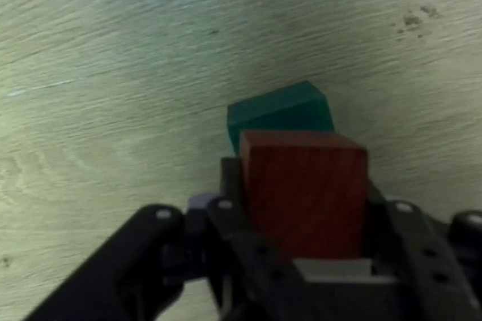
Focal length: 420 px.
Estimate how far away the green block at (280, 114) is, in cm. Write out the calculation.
Actual span ≈ 4.9 cm
Endpoints: (226, 126), (328, 104)
Apparent span = √((328 − 226)² + (126 − 104)²) = 104 px
Distance from the camera = focal length × actual span / apparent span = 420 × 4.9 / 104 = 19.8 cm
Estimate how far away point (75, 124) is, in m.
0.261
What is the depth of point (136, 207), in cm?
27.6
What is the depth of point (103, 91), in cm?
25.3
